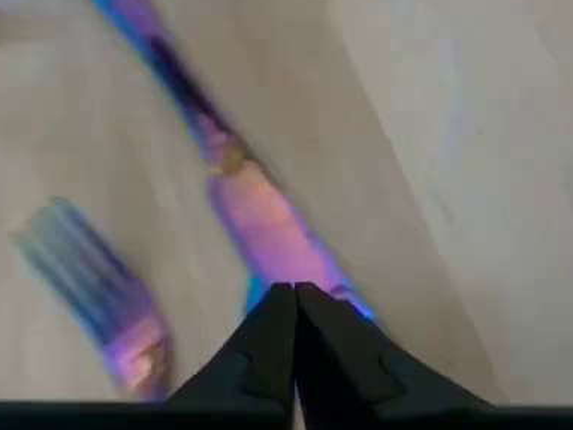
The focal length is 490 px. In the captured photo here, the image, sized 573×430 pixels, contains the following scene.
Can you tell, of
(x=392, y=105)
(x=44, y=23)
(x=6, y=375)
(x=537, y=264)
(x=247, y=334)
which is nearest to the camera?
(x=247, y=334)

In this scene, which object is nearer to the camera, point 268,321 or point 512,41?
point 268,321

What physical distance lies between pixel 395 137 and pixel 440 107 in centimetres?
1.5

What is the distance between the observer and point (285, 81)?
0.515 ft

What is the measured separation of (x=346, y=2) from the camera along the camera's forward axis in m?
0.16

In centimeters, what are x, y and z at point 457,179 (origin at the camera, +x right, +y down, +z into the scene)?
(4.5, -1.0, 13.3)

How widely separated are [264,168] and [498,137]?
0.07 meters

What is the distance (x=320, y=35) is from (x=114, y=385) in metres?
0.13

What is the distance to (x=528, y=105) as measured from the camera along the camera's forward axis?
0.434ft

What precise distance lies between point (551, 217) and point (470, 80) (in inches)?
1.70

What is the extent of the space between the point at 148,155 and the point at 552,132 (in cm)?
12.2

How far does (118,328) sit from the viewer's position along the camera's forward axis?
154mm

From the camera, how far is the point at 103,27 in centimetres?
18.9

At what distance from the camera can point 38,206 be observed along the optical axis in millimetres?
178

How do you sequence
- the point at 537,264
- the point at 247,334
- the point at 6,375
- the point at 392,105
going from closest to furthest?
the point at 247,334 < the point at 537,264 < the point at 392,105 < the point at 6,375

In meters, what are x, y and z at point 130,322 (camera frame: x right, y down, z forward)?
(-0.051, 0.035, 0.153)

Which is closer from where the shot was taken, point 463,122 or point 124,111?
point 463,122

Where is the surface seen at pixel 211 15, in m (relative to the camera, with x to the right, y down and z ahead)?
(-0.027, -0.072, 0.173)

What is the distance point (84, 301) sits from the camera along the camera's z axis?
0.16 meters

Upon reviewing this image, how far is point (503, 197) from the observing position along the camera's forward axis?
5.07 inches

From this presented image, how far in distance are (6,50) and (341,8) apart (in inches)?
5.89

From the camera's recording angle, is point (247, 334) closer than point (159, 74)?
Yes

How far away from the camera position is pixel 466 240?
129mm
